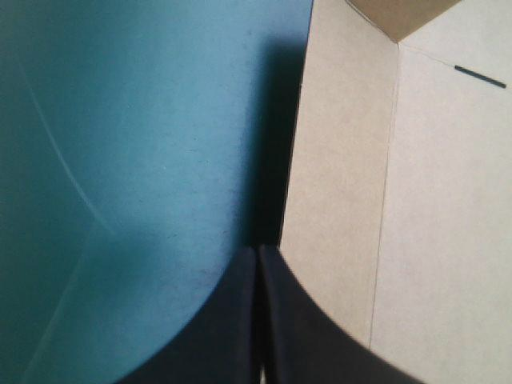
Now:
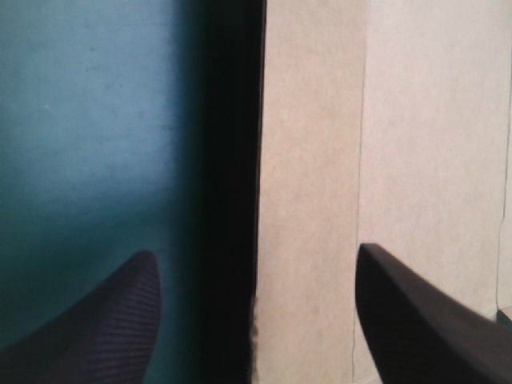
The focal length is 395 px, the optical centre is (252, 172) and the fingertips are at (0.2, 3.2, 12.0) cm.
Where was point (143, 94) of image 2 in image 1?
[220, 168]
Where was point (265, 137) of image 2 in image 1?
[289, 200]
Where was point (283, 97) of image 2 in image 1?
[306, 177]
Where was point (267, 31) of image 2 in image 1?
[296, 135]
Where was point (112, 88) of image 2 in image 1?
[202, 162]
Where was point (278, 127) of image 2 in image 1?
[300, 196]
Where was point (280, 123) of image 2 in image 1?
[302, 194]
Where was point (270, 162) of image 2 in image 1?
[292, 218]
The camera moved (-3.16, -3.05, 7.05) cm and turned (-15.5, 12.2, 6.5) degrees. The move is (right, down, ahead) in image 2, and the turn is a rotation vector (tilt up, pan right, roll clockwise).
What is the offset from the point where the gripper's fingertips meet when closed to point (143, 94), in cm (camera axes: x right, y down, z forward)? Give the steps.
Same point in image 1: (220, 168)
Lens distortion: small
Corrected for the turn = (220, 168) rotated by (15.5, -12.2, -6.5) degrees = (122, 65)
Disparity in y = 65 - 94 = -29 px
Pixels from centre = 65 - 172 = -107 px
Depth = (focal length * move down - pixels from centre * move ahead) / disparity = (395 * (-3.05) - (-107) * 7.05) / (-29) = (-1204.75 - (-754.35)) / (-29) = -450.4 / (-29) = 15.5 cm
Right of the camera = (x - centre x) * depth / focal length = (143 - 252) * 15.5 / 395 = -4.3 cm
Down from the camera = (y - centre y) * depth / focal length = (94 - 172) * 15.5 / 395 = -3.1 cm
Offset = (right, down, depth) - fingertips = (-4.3, -3.1, 15.5) - (0.2, 3.2, 12.0) = (-4.5, -6.3, 3.5) cm
Between the fingers? no
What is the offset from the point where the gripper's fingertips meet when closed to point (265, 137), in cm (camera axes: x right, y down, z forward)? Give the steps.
Same point in image 1: (289, 200)
Lens distortion: small
Corrected for the turn = (289, 200) rotated by (15.5, -12.2, -6.5) degrees = (201, 92)
Disparity in x = 201 - 265 = -64 px
Pixels from centre = 201 - 252 = -51 px
Depth = (focal length * move right - pixels from centre * move ahead) / disparity = (395 * (-3.16) - (-51) * 7.05) / (-64) = (-1248.2 - (-359.55)) / (-64) = -888.65 / (-64) = 13.9 cm
Right of the camera = (x - centre x) * depth / focal length = (265 - 252) * 13.9 / 395 = 0.5 cm
Down from the camera = (y - centre y) * depth / focal length = (137 - 172) * 13.9 / 395 = -1.2 cm
Offset = (right, down, depth) - fingertips = (0.5, -1.2, 13.9) - (0.2, 3.2, 12.0) = (0.3, -4.4, 1.9) cm
Between the fingers? no
